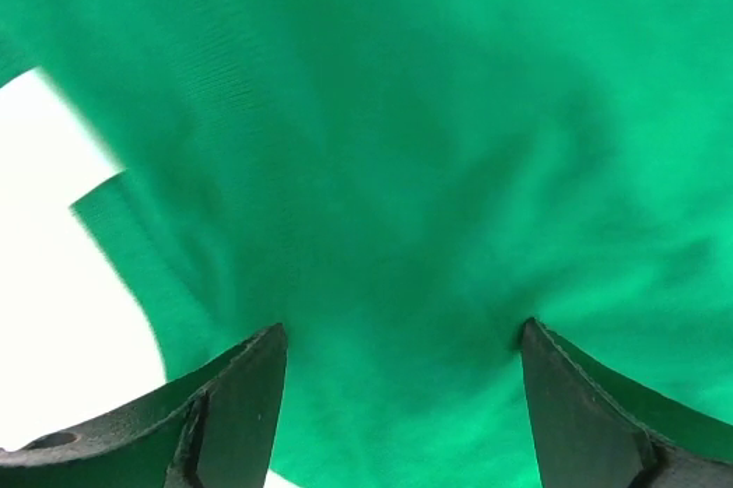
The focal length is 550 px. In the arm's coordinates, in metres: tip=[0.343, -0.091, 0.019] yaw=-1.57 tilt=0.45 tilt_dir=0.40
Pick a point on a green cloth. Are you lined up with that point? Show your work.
Green cloth: pixel (402, 144)
Spot straight below the gripper: (405, 328)
Offset right in the image ≈ -0.001 m
Offset up in the image ≈ 0.052 m
Image right, in the arm's axes = (cos(yaw), sin(yaw)) = (cos(-1.57), sin(-1.57)) = (0.001, -1.000)
Image up, in the arm's axes = (-sin(yaw), cos(yaw)) = (1.000, 0.001)
Move = offset right * image right + offset up * image up = -0.001 * (0.001, -1.000) + 0.052 * (1.000, 0.001) = (0.052, 0.001) m
New position = tip + move = (0.343, -0.091) + (0.052, 0.001) = (0.395, -0.090) m
Distance to move = sqrt(0.052^2 + 0.001^2) = 0.052 m
Lined up (within 0.02 m)? 0.052 >= 0.02, so no
